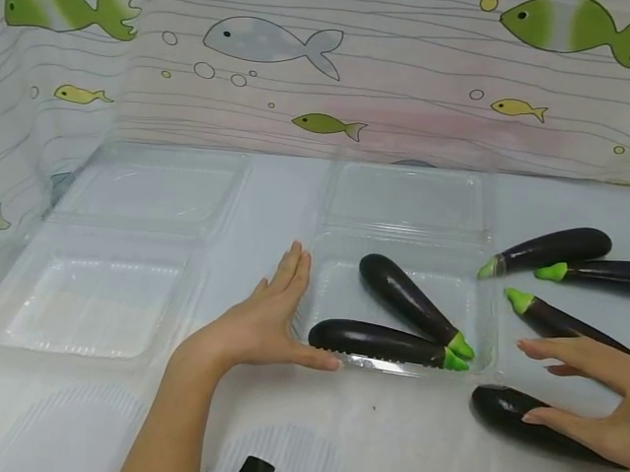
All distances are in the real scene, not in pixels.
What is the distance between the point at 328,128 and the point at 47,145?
36.6 centimetres

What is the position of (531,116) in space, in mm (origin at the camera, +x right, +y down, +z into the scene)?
(274, -167, 556)

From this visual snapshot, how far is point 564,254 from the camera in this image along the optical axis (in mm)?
526

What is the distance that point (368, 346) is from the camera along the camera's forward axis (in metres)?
0.472

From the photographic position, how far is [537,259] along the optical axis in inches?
20.99

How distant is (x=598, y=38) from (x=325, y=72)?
30.9cm

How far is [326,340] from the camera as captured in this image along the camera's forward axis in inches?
18.77

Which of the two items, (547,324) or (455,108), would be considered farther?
(455,108)

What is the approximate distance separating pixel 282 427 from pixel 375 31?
474mm

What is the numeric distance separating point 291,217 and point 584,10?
1.379 feet

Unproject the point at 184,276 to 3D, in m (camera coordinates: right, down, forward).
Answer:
(-0.156, 0.053, 0.575)

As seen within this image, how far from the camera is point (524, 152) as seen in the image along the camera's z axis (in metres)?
0.599

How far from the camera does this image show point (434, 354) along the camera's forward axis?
46.9 centimetres

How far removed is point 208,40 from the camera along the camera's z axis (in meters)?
0.543

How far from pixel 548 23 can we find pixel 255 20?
32.4 centimetres

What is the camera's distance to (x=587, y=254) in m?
0.530

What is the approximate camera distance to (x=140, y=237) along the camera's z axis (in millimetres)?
608

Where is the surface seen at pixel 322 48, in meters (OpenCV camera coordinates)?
(0.009, -0.249, 0.532)

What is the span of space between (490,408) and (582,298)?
175 mm

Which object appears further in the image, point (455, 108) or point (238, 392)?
point (455, 108)
